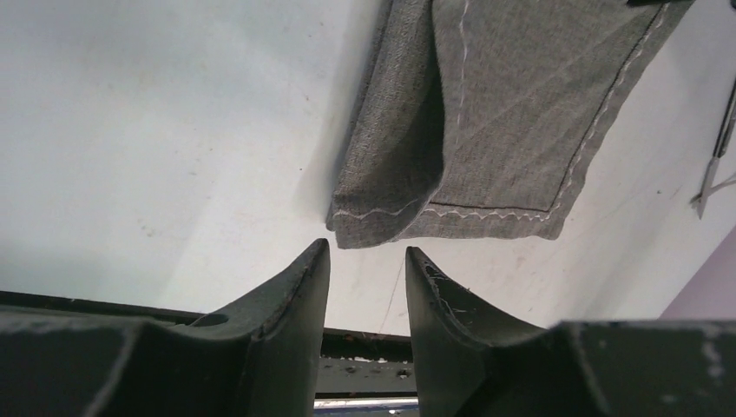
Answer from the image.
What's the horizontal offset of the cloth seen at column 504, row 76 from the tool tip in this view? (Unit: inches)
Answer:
Looks like 3.5 inches right.
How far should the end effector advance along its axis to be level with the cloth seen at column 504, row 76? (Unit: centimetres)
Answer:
14.0 centimetres along the approach axis.
